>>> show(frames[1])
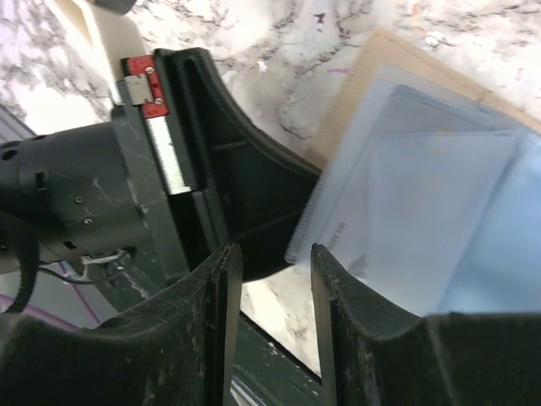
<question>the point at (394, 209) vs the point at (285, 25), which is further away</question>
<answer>The point at (285, 25)</answer>
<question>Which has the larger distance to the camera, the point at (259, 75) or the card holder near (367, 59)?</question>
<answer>The point at (259, 75)</answer>
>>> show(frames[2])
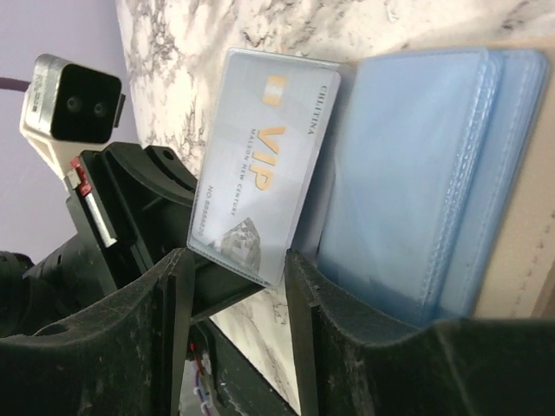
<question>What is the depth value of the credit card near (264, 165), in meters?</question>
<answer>Around 0.150m</answer>
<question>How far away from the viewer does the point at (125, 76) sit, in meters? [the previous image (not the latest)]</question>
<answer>Around 0.127m</answer>
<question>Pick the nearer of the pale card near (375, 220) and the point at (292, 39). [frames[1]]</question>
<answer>The pale card near (375, 220)</answer>
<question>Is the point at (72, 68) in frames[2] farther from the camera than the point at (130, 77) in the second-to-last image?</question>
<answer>Yes</answer>
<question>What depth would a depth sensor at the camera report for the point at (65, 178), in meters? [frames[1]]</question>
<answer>Around 0.145m</answer>
